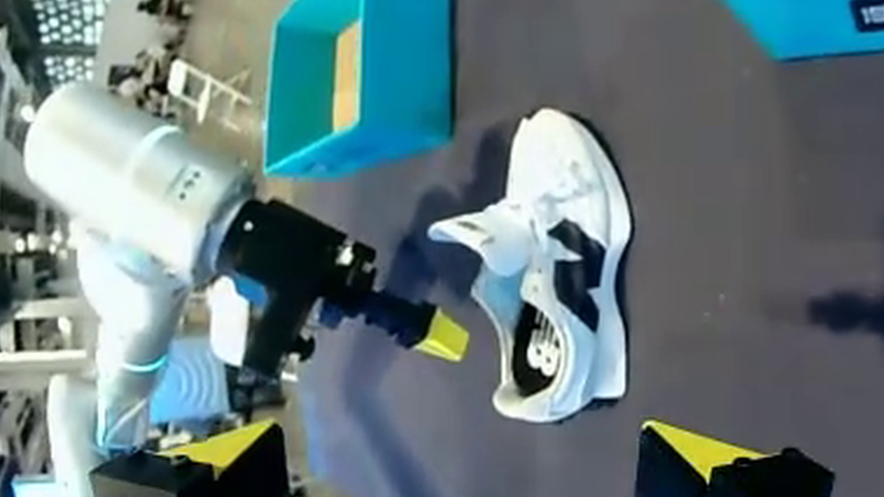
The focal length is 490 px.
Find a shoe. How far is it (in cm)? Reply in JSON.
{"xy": [560, 264], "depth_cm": 40.6}
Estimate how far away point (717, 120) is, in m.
0.363
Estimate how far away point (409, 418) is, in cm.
72.3
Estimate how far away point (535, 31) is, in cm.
51.5
